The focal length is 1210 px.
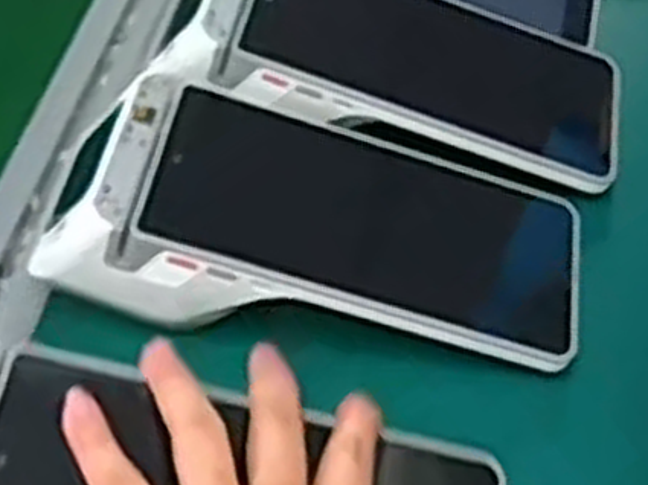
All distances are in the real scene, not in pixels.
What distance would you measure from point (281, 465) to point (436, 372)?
0.299ft

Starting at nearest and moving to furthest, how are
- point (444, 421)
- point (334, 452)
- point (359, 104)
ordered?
point (334, 452) < point (444, 421) < point (359, 104)

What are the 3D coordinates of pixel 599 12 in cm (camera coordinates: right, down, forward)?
(13.5, -11.2, 57.5)

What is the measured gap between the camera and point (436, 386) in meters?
0.44

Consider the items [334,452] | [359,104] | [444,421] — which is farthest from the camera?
[359,104]

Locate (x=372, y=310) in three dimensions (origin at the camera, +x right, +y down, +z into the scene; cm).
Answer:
(1.8, 2.4, 44.0)

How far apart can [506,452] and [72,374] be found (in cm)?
15.1

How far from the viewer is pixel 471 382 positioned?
0.44 meters

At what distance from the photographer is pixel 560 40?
0.55 m

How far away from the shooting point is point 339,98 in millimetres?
491

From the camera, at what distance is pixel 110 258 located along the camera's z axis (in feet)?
1.44

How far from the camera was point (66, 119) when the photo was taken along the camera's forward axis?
56.5 centimetres

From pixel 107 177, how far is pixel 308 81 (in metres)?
0.10

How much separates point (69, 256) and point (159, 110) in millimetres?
64

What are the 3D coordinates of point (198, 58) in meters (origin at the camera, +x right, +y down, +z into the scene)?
(-0.050, -0.074, 0.487)

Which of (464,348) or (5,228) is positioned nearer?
(464,348)

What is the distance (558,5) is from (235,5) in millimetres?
162

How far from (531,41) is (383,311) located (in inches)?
6.88

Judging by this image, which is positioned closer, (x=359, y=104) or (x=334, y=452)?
(x=334, y=452)

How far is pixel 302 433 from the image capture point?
1.261 feet

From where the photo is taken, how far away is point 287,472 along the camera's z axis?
1.214 feet

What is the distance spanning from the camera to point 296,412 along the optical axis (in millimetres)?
393
